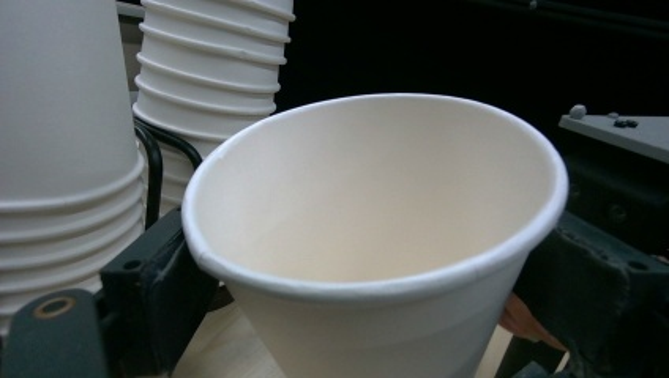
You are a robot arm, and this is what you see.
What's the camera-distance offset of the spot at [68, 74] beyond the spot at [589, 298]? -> approx. 5.6 cm
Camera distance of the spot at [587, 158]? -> approx. 15.2 cm
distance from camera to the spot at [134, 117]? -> approx. 19.8 cm
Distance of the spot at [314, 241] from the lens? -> approx. 11.7 cm
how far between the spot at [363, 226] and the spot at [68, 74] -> approx. 11.6 cm
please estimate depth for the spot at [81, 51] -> approx. 11.9 cm
